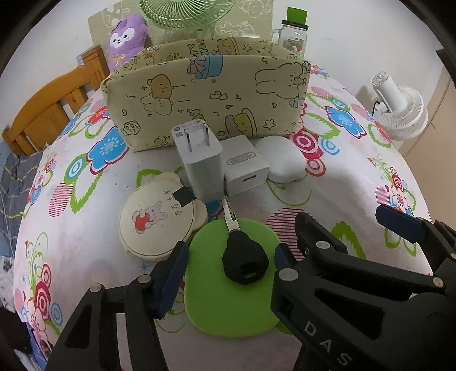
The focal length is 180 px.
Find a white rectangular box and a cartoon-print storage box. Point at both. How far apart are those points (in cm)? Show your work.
White rectangular box: at (246, 170), depth ≈ 14.0 cm
Cartoon-print storage box: at (244, 85), depth ≈ 12.8 cm
Offset across the image ≈ 7.5 cm
Depth offset = 14.0 - 12.8 = 1.2 cm
Straight-line distance = sqrt(offset across the image^2 + depth offset^2) = sqrt(7.5^2 + 1.2^2) = 7.6 cm
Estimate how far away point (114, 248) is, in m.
0.129
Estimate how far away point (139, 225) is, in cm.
13.2
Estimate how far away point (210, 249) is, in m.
0.125
